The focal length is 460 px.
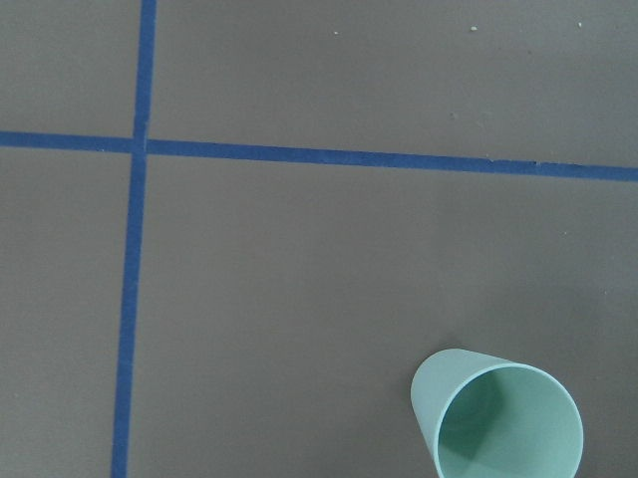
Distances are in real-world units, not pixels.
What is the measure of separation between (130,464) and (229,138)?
22.1 cm

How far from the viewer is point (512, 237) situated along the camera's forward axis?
315 millimetres

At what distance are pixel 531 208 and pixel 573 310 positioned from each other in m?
0.076

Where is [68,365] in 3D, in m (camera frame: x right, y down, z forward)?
(-0.160, 0.080, 0.295)

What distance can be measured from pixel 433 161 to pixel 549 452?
185 millimetres

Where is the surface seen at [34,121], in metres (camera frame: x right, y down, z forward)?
(-0.182, -0.076, 0.295)

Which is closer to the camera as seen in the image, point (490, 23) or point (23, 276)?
point (23, 276)

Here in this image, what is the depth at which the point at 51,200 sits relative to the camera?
0.969ft

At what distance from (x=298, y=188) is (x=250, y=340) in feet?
0.343

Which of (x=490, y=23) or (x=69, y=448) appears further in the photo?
(x=490, y=23)

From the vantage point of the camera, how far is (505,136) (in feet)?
1.034

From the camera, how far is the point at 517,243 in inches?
12.41

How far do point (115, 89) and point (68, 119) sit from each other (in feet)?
0.117

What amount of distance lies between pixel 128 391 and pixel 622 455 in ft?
1.111

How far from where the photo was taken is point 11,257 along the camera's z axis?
11.55 inches

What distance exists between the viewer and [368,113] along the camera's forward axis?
12.18 inches

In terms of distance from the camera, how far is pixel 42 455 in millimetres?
294

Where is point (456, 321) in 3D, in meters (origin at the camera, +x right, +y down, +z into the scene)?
(0.092, 0.054, 0.312)

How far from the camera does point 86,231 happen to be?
297 millimetres

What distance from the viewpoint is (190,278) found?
301mm
